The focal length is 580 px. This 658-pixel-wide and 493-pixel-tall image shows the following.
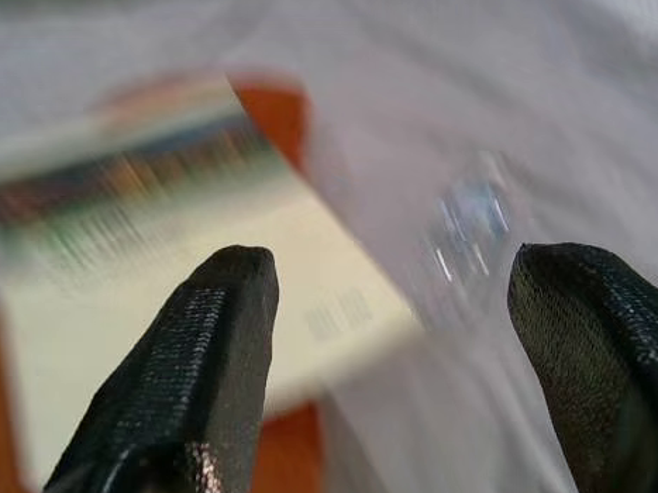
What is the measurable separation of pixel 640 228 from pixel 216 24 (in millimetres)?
714

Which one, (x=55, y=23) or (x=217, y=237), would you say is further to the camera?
(x=55, y=23)

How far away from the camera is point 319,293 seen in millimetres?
336

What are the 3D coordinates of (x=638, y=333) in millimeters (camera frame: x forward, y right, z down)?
(67, 37, 10)

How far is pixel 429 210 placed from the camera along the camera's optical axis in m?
0.54

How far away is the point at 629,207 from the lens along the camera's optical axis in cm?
52.3

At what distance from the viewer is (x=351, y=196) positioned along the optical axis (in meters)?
0.57

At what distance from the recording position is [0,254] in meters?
0.35

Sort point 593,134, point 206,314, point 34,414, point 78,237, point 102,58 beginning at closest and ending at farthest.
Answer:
point 206,314, point 34,414, point 78,237, point 593,134, point 102,58

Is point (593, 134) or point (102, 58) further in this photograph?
point (102, 58)

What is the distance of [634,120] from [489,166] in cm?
21.2

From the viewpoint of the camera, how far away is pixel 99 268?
344mm

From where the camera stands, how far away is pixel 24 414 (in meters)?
0.27

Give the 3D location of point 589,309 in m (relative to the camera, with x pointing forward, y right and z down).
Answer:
(0.074, 0.035, 0.008)

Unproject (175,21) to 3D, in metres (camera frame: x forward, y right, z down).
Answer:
(0.927, -0.252, -0.369)

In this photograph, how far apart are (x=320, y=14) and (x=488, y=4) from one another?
287 mm

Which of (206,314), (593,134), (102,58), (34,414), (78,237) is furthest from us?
(102,58)

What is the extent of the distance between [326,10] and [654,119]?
0.56 meters

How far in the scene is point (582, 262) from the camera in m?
0.08

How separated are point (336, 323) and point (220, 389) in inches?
10.12

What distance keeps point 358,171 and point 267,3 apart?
0.53m

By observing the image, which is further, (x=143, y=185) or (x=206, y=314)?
(x=143, y=185)

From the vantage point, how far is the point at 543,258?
0.09 m
